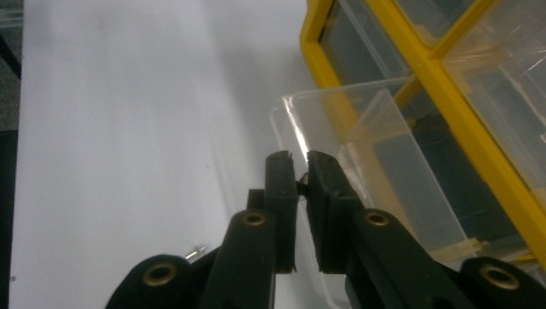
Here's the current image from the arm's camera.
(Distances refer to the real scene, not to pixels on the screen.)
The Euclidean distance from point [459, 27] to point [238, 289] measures 7in.
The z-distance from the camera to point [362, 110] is 8in.
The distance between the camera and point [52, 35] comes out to 11in.
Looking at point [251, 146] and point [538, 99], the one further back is point [251, 146].
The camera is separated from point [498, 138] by 6in.
